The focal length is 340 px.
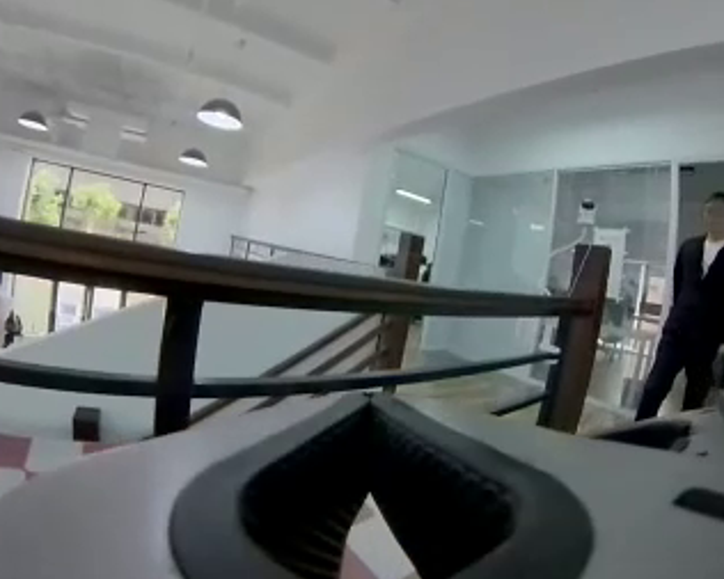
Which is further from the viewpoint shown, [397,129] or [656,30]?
[397,129]

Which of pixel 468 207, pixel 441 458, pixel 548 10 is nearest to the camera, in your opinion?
pixel 441 458

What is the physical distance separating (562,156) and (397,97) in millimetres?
1838

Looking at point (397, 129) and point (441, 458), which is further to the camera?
point (397, 129)

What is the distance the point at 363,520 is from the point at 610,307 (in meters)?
3.366

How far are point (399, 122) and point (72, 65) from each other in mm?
5046

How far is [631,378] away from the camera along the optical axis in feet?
8.893

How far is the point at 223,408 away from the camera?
1.945 metres

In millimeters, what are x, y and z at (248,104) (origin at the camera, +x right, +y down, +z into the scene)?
(-1738, -2751, 4578)

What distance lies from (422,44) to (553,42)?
1.263 meters

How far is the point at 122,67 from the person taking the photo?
12.257ft

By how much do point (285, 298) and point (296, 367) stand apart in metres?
1.619

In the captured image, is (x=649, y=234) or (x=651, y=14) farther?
(x=649, y=234)

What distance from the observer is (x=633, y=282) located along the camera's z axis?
265.1 centimetres

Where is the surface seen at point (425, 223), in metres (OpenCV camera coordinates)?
(0.735, -0.764, 3.913)

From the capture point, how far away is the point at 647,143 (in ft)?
7.803

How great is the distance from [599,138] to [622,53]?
1.927 metres

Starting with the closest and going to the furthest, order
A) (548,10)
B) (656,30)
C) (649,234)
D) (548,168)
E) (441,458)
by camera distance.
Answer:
(441,458), (656,30), (548,10), (649,234), (548,168)

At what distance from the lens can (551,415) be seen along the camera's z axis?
1.294 meters

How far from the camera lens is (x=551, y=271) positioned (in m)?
3.190

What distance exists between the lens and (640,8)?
1.021 m

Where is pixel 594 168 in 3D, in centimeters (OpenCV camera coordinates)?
(224.6, -110.2, 279.4)

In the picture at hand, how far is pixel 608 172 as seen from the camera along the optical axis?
276.4 cm
